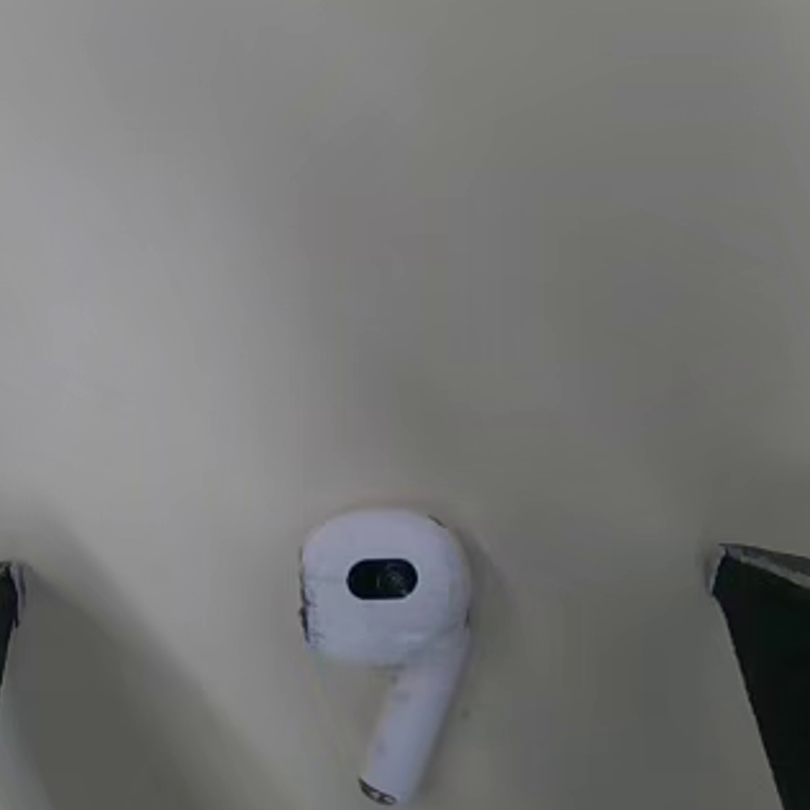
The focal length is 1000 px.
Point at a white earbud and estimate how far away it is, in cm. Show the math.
Pixel: (383, 572)
Endpoints: (329, 657), (467, 657)
Size in the image = 467 - 329 = 138 px
Real size ≈ 1.4 cm
Distance from the camera = focal length * real size / size in the image = 1000 * 1.4 / 138 = 10.1 cm
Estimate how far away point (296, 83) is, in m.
0.093
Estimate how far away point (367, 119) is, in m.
0.094
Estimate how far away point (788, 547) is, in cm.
10.2
